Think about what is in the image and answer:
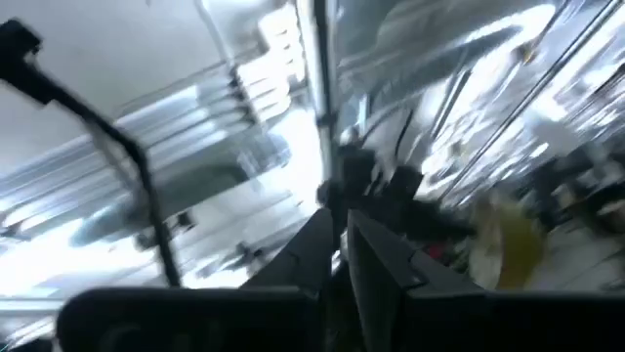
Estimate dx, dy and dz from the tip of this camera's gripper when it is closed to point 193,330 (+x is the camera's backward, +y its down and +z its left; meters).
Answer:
(0.074, -0.001, 0.024)

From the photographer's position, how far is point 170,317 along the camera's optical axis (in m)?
0.04

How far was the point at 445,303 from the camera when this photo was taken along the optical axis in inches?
1.88

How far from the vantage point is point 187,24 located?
0.72m

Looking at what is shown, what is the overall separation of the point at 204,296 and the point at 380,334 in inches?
2.19

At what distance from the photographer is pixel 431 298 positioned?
0.175 ft

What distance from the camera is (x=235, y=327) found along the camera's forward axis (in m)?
0.04

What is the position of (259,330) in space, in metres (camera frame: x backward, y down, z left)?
(-0.035, 0.017, 0.006)

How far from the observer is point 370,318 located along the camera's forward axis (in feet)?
0.27

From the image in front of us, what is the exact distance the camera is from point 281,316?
34mm

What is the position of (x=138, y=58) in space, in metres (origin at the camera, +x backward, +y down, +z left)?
(-0.746, -0.278, 0.414)

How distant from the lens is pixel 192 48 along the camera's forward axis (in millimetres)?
775

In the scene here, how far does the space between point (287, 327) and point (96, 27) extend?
0.83 meters

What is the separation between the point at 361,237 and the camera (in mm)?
85

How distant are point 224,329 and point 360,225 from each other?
6.1 cm

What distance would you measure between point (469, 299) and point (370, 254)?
0.128ft

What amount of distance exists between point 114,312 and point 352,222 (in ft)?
0.23

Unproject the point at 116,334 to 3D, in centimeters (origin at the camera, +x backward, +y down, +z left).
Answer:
(-3.5, 1.8, 2.2)

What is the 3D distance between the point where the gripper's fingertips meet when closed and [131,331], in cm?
8.0
